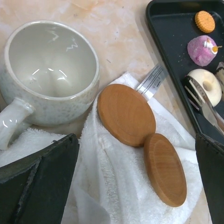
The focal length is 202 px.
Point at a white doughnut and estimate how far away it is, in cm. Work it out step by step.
Location: (215, 91)
Opposite edges: (196, 69), (221, 99)
Span in the image = √((221 − 196)² + (99 − 69)²) = 39 px
Physical span ≈ 6.4 cm
Distance from the camera = focal length × physical span / span in the image = 202 × 6.4 / 39 = 33.1 cm
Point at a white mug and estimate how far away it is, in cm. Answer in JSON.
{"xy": [47, 69], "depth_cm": 24.5}
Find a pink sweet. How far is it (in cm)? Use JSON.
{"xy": [201, 50], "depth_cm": 35.9}
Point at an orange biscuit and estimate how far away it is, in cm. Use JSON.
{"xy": [205, 21], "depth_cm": 40.8}
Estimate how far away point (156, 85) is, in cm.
30.9
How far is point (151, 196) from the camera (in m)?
0.206
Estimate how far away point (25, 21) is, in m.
0.259
